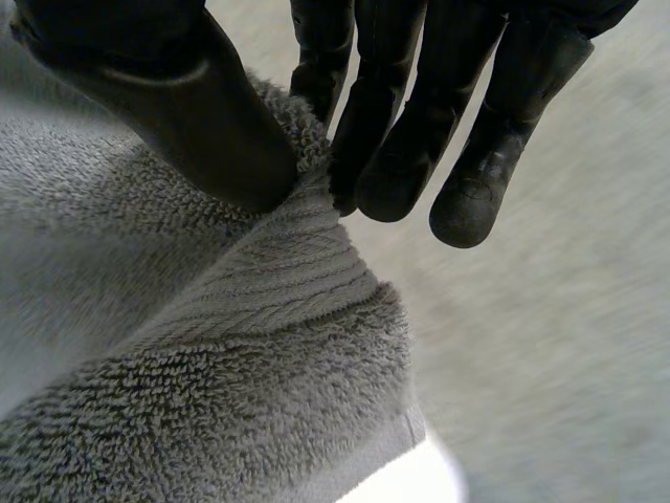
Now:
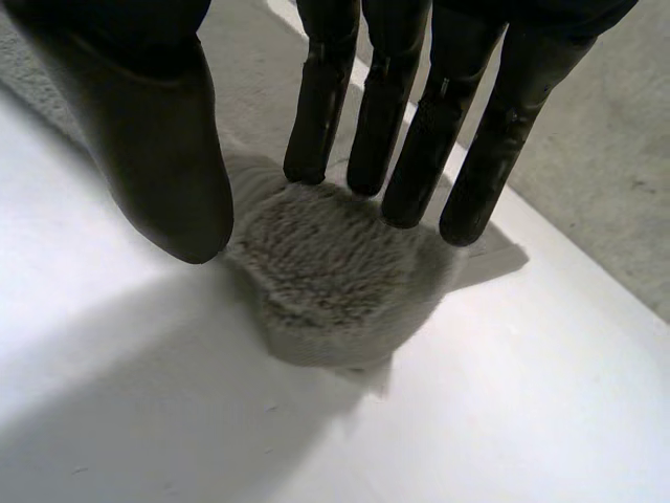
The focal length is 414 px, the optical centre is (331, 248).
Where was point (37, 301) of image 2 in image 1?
out of view
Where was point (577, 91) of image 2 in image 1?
[392, 258]
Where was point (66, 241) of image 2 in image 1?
out of view
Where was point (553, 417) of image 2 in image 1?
out of view
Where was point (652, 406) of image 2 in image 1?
out of view
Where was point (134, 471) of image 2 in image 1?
out of view
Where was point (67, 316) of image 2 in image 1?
out of view
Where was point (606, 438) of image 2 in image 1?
out of view
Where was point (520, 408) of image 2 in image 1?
out of view
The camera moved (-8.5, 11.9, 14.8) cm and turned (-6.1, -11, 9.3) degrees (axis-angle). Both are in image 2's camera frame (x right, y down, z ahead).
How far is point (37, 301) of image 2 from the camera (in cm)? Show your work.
Same point in image 1: out of view, so can't triangulate
Estimated depth ≈ 24.3 cm
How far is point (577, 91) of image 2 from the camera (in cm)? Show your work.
Same point in image 1: (392, 258)
Lens distortion: small
Corrected for the turn = (392, 258) rotated by (6.1, 11, -9.3) degrees = (474, 196)
Parallax in y = 196 - 91 = 105 px
Pixels from centre = 196 - 248 = -52 px
Depth = (focal length × move down - pixels from centre × move ahead) / parallax = (414 × 11.9 - (-52) × 14.8) / 105 = (4926.6 - (-769.6)) / 105 = 5696.2 / 105 = 54.2 cm
